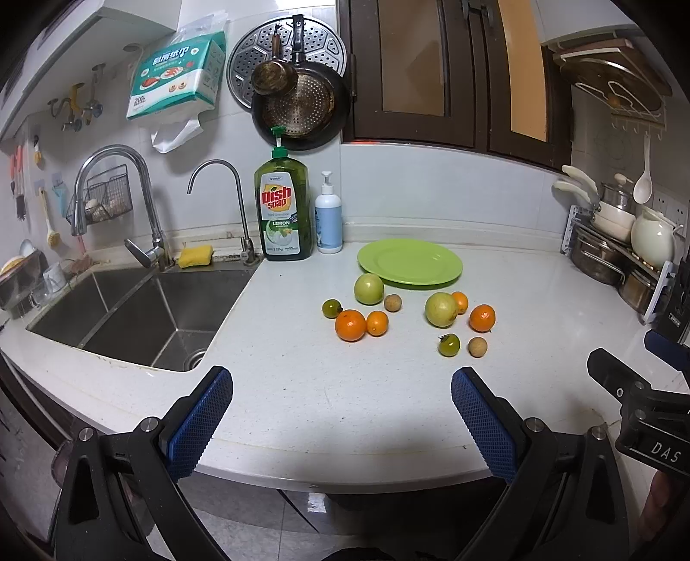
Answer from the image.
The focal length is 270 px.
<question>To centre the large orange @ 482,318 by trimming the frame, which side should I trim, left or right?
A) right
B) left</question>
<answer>B) left</answer>
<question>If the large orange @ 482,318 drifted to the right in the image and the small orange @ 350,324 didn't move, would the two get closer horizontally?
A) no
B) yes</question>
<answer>A) no</answer>
